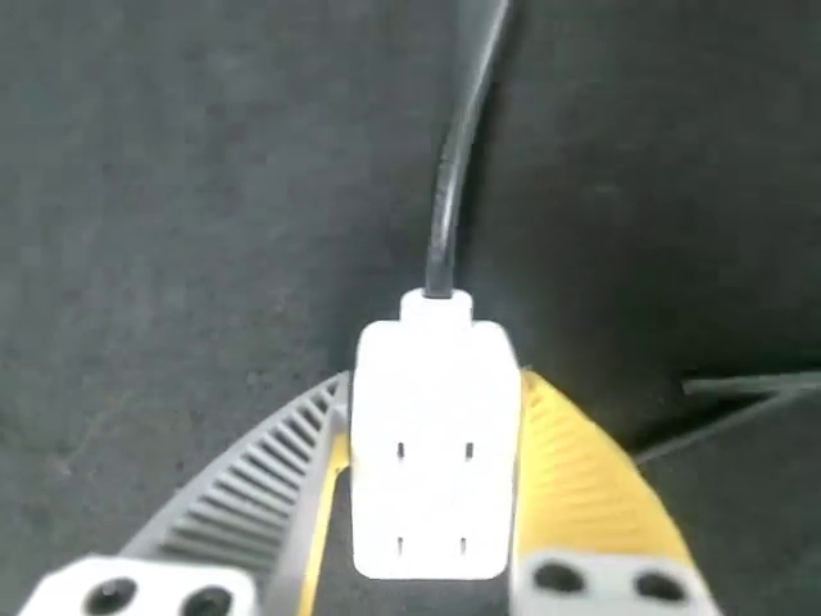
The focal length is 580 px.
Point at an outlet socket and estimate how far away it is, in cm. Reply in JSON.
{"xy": [436, 436], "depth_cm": 9.3}
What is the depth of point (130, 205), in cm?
9.3
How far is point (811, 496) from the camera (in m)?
0.122
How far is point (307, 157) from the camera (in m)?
0.090
